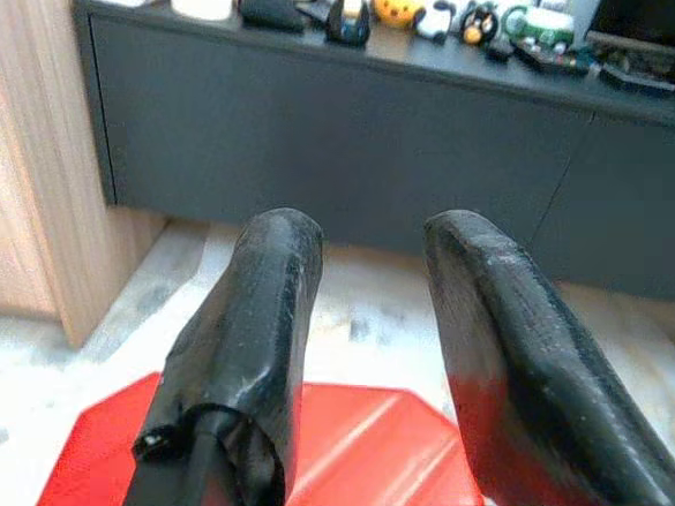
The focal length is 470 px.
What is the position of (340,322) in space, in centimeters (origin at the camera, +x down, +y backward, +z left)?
(15.3, -103.4, -0.5)

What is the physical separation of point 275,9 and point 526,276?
0.779 meters

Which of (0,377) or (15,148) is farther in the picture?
(0,377)

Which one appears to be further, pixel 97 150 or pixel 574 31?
pixel 574 31

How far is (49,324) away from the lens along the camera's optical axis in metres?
0.887

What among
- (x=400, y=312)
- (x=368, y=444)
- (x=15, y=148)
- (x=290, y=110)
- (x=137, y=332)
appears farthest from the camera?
(x=400, y=312)

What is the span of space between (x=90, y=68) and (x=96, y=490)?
0.666 metres

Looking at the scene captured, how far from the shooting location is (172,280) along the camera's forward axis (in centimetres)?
104.6

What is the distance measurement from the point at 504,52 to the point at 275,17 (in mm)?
405

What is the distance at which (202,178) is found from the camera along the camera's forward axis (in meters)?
0.816

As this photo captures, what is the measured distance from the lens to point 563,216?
2.648 feet

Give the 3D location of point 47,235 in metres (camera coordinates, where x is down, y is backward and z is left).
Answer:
(-0.027, -0.708, 0.442)

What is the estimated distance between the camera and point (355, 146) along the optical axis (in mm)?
763

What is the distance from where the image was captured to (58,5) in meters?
0.650

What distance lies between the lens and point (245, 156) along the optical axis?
0.785m

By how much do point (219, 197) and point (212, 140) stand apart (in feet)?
0.360

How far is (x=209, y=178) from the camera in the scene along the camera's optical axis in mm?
815

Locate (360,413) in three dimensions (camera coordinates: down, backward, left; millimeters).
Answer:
(113, -328, -16)

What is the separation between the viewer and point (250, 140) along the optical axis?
30.25 inches

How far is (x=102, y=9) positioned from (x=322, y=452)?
0.690m

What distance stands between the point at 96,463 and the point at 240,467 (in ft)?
0.839

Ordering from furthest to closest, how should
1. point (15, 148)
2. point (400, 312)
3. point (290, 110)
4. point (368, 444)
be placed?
point (400, 312), point (290, 110), point (15, 148), point (368, 444)

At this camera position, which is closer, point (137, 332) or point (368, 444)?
point (368, 444)
